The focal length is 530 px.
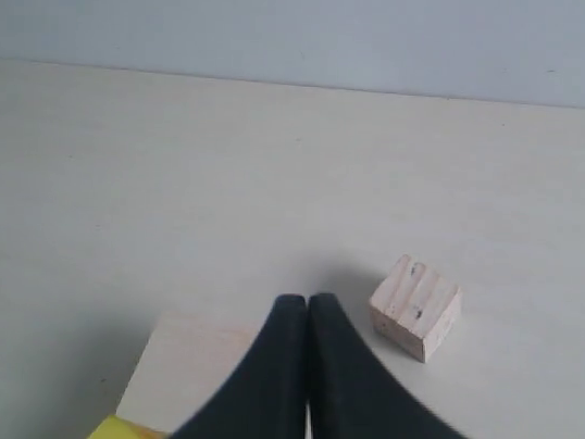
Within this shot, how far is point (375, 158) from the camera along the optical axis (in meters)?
0.54

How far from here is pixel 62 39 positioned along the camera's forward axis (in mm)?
711

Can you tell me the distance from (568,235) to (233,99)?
0.39m

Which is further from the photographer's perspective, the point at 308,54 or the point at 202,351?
the point at 308,54

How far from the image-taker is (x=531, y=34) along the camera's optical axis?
465mm

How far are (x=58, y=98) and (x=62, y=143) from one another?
0.09 m

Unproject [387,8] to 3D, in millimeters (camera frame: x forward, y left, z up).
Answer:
(492, -89, 198)

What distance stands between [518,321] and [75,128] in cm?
54.3

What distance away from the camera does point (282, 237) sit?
0.51 meters

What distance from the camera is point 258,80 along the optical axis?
642mm

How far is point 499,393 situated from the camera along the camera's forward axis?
1.300 feet

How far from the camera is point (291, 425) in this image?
72 millimetres

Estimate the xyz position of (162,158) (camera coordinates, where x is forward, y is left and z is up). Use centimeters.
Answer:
(60.7, 14.7, 7.0)

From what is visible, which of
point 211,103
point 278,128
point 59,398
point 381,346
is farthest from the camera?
point 211,103

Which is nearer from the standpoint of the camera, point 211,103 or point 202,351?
point 202,351

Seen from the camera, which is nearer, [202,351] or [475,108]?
[202,351]

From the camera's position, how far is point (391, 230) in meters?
0.49

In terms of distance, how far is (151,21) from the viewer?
62.0cm

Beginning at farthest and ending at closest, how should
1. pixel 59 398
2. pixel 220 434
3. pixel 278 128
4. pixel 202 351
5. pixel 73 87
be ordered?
pixel 73 87 > pixel 278 128 > pixel 59 398 > pixel 202 351 > pixel 220 434

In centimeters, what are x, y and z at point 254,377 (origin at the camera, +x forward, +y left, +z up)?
(8.4, 0.6, -2.4)

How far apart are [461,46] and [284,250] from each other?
25.6 cm

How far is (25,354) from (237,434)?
19.99 inches

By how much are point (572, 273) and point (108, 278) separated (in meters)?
0.41
